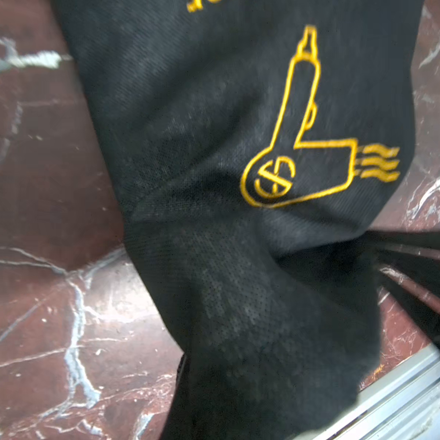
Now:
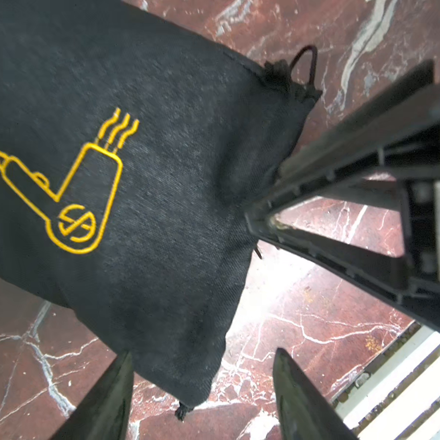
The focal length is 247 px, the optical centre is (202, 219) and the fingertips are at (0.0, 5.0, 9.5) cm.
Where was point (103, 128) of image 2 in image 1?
[373, 147]
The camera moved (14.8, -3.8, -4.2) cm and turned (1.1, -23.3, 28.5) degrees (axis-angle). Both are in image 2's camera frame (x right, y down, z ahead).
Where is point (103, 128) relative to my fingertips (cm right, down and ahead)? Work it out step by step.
Match in image 1: (373, 147)
Lens distortion: small
Without the rotation = (373, 147) rotated by (-1.1, 23.3, -28.5) degrees = (488, -16)
Disparity in x = 488 - 103 = 385 px
Pixels from centre = 488 - 202 = 286 px
Depth = (focal length · move right - pixels from centre · move ahead) / disparity = (247 · 14.8 - 286 · (-4.2)) / 385 = (3655.6 - (-1201.2)) / 385 = 4856.8 / 385 = 12.6 cm
Right of the camera ≈ -5.1 cm
Down from the camera ≈ -4.3 cm
Offset = (right, down, depth) - fingertips = (-5.1, -4.3, 12.6) - (0.0, 5.0, 9.5) = (-5.1, -9.3, 3.1) cm
Between the fingers? no
